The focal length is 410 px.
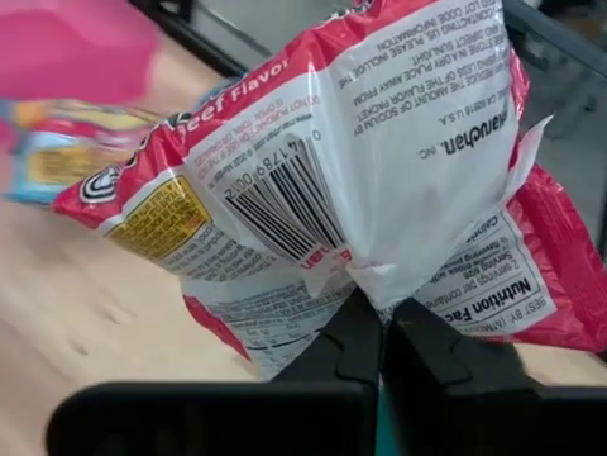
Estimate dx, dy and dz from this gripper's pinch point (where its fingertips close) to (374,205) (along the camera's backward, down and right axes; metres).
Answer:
(0.019, -0.024, -0.005)

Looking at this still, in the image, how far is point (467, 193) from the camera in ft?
0.283

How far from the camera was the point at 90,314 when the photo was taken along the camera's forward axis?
0.976 ft

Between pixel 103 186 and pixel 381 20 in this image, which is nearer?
pixel 381 20

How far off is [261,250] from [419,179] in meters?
0.042

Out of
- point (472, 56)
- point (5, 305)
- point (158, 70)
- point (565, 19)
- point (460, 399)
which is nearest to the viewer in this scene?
point (460, 399)

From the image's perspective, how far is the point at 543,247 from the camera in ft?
0.325

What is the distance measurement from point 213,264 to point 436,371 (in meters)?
0.067

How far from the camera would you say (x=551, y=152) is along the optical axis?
99.91 inches

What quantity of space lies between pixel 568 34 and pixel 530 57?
737 mm

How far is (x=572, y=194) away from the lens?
7.486ft

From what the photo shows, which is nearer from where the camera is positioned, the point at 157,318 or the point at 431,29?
the point at 431,29

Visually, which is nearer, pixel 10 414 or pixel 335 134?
pixel 335 134

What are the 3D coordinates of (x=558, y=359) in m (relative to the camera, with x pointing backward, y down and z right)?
(-0.385, 0.130, 0.253)

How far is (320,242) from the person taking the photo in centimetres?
9.6

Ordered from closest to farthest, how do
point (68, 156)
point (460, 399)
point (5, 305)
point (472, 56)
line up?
point (460, 399) < point (472, 56) < point (5, 305) < point (68, 156)

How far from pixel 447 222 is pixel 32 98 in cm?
38.3

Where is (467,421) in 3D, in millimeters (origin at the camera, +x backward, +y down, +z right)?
(-48, 23, 20)

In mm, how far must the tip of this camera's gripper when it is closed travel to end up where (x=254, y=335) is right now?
39

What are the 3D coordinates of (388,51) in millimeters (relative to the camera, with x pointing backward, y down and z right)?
(-85, -37, 18)

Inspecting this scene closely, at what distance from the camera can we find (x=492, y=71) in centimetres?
8.3

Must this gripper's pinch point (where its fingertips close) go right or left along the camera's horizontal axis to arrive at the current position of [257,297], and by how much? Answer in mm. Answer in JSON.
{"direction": "left", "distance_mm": 33}

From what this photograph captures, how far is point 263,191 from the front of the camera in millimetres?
94

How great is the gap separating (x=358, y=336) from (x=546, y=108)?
3462 mm

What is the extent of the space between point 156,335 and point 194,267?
0.702ft

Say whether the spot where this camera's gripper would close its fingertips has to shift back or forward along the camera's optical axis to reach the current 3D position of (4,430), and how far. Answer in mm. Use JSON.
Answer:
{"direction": "forward", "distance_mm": 139}

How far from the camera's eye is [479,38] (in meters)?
0.082
